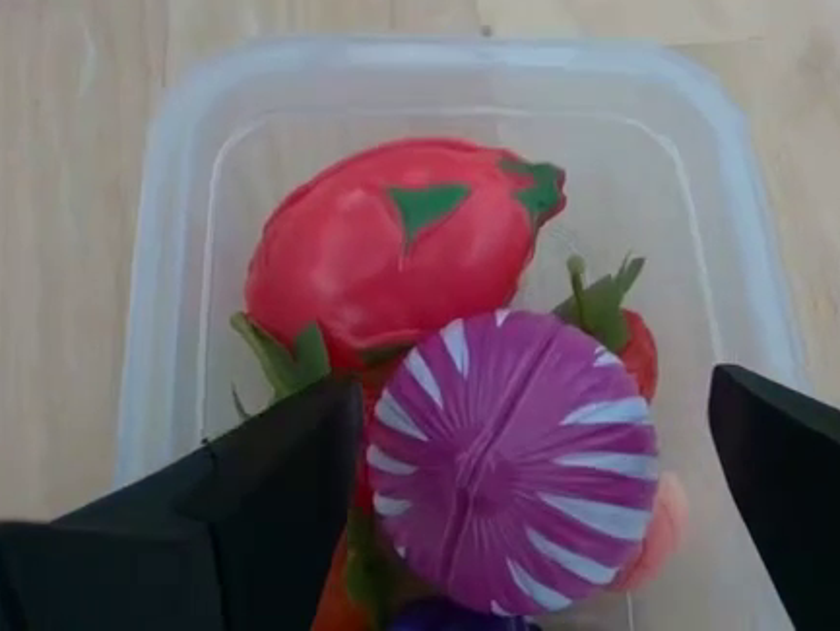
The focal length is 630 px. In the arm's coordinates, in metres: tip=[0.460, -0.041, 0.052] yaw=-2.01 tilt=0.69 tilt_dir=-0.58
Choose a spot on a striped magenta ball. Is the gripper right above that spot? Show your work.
Striped magenta ball: pixel (513, 437)
Spot straight below the gripper: (534, 391)
Error right in the picture ≈ -0.004 m
Error up in the picture ≈ -0.008 m
Picture right, in the arm's axes = (cos(yaw), sin(yaw)) = (cos(-2.01), sin(-2.01)) = (-0.425, -0.905)
Picture up, in the arm's axes = (-sin(yaw), cos(yaw)) = (0.905, -0.425)
Move = error right × picture right + error up × picture up = -0.004 × (-0.425, -0.905) + (-0.008) × (0.905, -0.425) = (-0.006, 0.007) m
Goal = tip + move = (0.460, -0.041) + (-0.006, 0.007) = (0.454, -0.034) m
Length of the move = √((-0.006)² + 0.007²) = 0.009 m
Lined up (within 0.02 m)? 0.009 < 0.02, so yes
